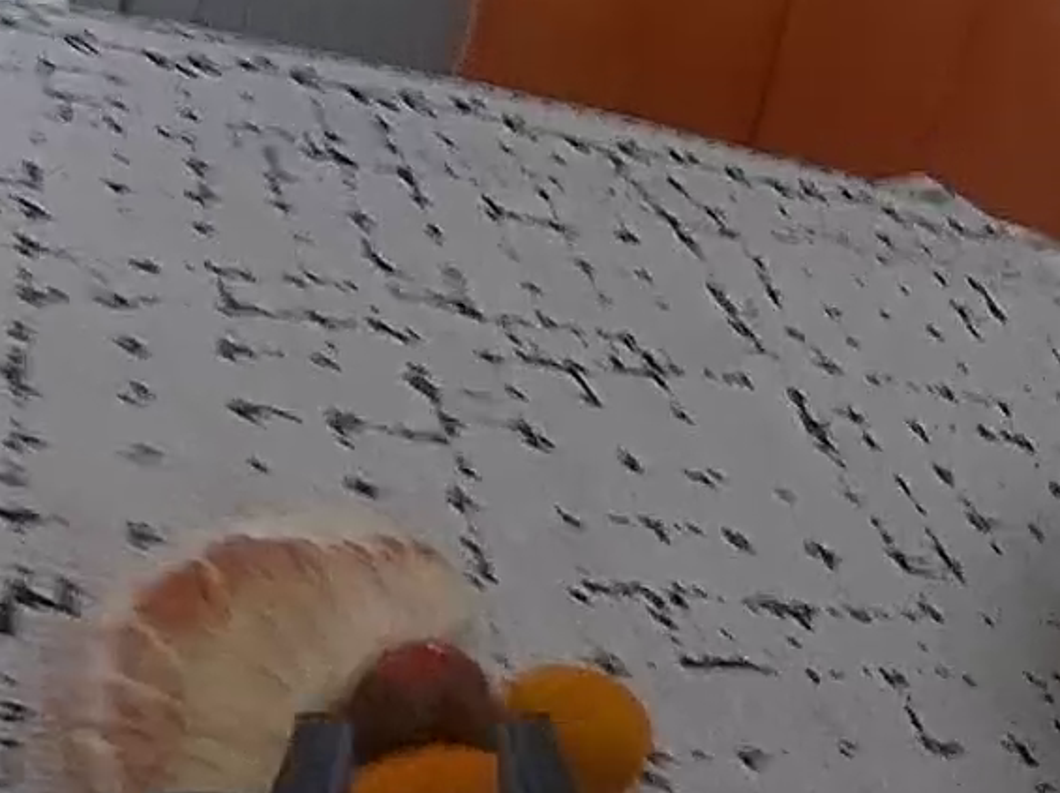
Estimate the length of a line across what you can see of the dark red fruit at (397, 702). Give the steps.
True size ≈ 2.4 cm
Endpoints: (336, 709), (496, 691)
Apparent size = √((496 - 336)² + (709 - 691)²) = 161 px
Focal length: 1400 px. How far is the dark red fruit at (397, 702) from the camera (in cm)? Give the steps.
Depth = focal length · true size / apparent size = 1400 · 2.4 / 161 = 20.9 cm
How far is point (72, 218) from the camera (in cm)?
33.4
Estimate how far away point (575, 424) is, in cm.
31.5
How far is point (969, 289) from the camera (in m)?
0.477
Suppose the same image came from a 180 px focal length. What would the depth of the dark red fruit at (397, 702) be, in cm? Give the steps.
Depth = focal length · true size / apparent size = 180 · 2.4 / 161 = 2.7 cm
